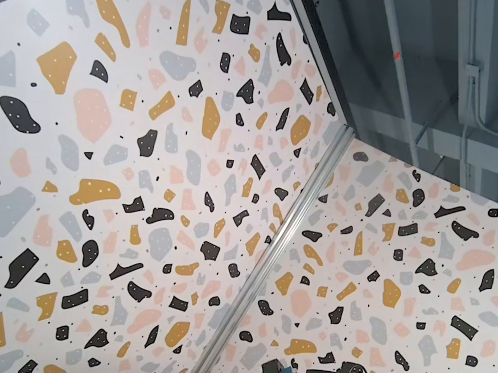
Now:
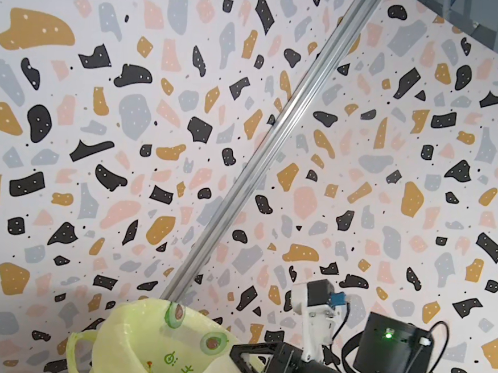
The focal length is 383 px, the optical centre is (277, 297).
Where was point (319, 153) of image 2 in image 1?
[309, 262]
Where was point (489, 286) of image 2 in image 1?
[469, 361]
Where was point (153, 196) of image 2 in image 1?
[172, 305]
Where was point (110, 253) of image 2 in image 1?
[134, 355]
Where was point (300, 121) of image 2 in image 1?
[292, 239]
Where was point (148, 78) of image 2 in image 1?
[171, 216]
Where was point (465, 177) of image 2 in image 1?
[433, 272]
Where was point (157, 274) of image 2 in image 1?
out of view
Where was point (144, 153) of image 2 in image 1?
[166, 271]
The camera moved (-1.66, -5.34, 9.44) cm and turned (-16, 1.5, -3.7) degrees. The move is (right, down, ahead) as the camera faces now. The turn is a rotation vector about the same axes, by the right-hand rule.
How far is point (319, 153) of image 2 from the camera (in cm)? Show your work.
In image 1: (309, 262)
Lens distortion: small, but non-square pixels can throw off triangulation
Depth ≈ 76.2 cm
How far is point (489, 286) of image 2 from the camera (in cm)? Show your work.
In image 1: (469, 361)
Lens distortion: small
With the camera's turn undone = (469, 361) rotated by (16, -1.5, 3.7) degrees = (453, 265)
Shift in x = 453 − 489 = -36 px
Pixels from centre = 453 − 277 = 176 px
Depth = (focal length × move right − pixels from centre × move ahead) / shift = (383 × (-1.66) − 176 × 9.44) / (-36) = (-635.78 − 1661.44) / (-36) = -2297.22 / (-36) = 63.8 cm
